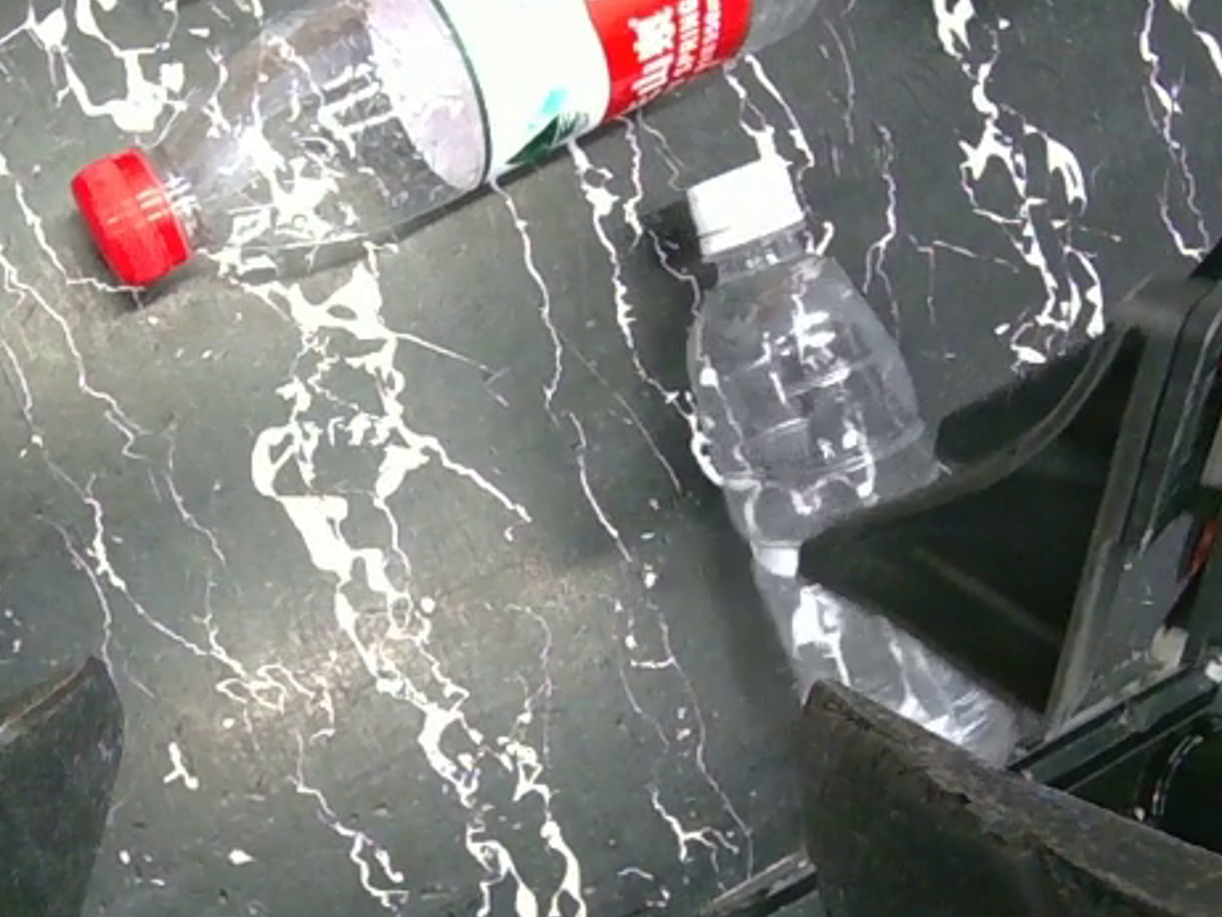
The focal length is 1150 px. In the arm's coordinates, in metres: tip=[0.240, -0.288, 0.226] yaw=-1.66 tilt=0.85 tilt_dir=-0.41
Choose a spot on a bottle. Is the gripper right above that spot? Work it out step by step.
Bottle: pixel (528, 27)
Going straight down, the gripper lands at: (234, 571)
Error right in the image ≈ 0.068 m
Error up in the image ≈ 0.145 m
Image right, in the arm's axes = (cos(yaw), sin(yaw)) = (cos(-1.66), sin(-1.66)) = (-0.089, -0.996)
Image up, in the arm's axes = (-sin(yaw), cos(yaw)) = (0.996, -0.089)
Move = error right × image right + error up × image up = 0.068 × (-0.089, -0.996) + 0.145 × (0.996, -0.089) = (0.138, -0.081) m
New position = tip + move = (0.240, -0.288) + (0.138, -0.081) = (0.378, -0.369) m
Distance to move = √(0.138² + (-0.081)²) = 0.160 m
Lined up (within 0.02 m)? 0.160 ≥ 0.02, so no
